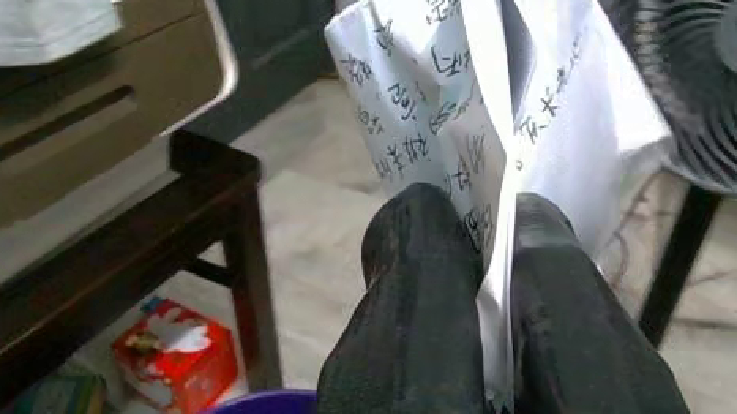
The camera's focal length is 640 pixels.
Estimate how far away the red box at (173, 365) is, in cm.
86.8
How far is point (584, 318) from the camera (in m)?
0.06
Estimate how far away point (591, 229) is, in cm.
9.9
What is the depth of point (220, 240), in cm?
70.4
